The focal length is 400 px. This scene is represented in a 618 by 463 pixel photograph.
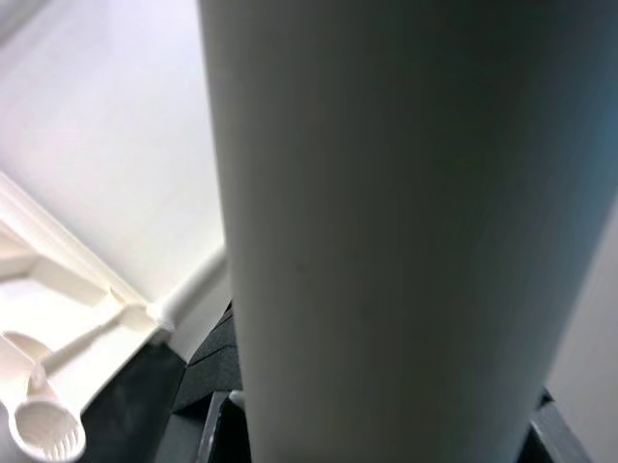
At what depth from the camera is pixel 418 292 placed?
0.046 m

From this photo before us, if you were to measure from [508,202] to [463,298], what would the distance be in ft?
0.041

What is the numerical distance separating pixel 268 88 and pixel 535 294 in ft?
0.150

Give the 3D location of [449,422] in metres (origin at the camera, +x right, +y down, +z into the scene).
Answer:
(0.019, 0.027, 0.054)

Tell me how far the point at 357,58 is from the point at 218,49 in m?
0.017

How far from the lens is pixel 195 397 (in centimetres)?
6.6

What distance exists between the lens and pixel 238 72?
1.69 inches

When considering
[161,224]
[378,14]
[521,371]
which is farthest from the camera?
[161,224]

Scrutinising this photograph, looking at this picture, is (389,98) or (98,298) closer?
(389,98)

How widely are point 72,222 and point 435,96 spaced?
2.252ft

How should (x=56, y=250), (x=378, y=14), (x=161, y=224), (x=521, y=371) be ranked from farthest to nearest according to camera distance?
(x=161, y=224) → (x=56, y=250) → (x=521, y=371) → (x=378, y=14)

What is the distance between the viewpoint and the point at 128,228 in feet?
2.042

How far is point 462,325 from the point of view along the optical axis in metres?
0.049

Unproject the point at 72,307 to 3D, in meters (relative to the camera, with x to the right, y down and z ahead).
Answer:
(-0.308, 0.096, 0.496)

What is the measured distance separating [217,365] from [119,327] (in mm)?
512

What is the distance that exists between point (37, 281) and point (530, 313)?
22.54 inches

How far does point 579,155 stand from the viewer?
0.046 meters

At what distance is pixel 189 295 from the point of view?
60.9cm

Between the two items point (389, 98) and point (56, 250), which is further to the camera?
point (56, 250)

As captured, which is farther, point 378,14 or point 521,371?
point 521,371

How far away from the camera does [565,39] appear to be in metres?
0.038

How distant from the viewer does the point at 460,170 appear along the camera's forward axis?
0.042 metres

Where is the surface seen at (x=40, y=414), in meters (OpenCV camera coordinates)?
(-0.186, 0.124, 0.263)
